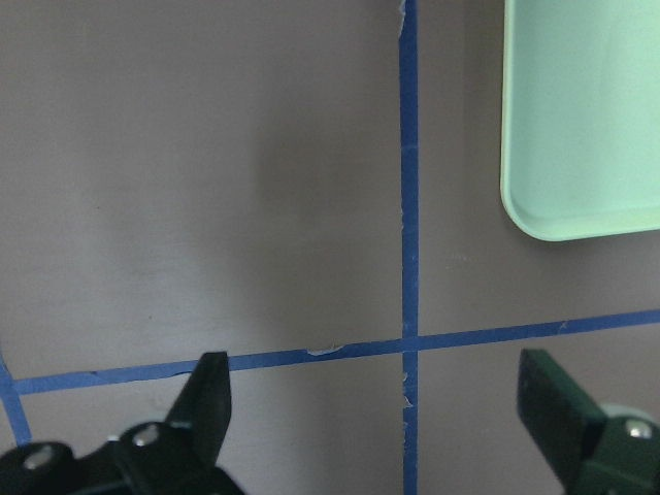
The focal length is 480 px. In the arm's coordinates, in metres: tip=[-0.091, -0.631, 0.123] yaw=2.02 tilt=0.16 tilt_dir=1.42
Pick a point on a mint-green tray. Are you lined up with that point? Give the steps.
Mint-green tray: pixel (581, 105)
Spot straight below the gripper: (335, 253)
Gap right in the image: about 0.136 m
Gap up in the image: about 0.078 m
Image right, in the arm's axes = (cos(yaw), sin(yaw)) = (cos(2.02), sin(2.02)) = (-0.434, 0.901)
Image up, in the arm's axes = (-sin(yaw), cos(yaw)) = (-0.901, -0.434)
Move = gap right * image right + gap up * image up = 0.136 * (-0.434, 0.901) + 0.078 * (-0.901, -0.434) = (-0.129, 0.089) m
New position = tip + move = (-0.091, -0.631) + (-0.129, 0.089) = (-0.220, -0.542) m
Distance to move = sqrt((-0.129)^2 + 0.089^2) = 0.157 m
Lined up (within 0.02 m)? 0.157 >= 0.02, so no
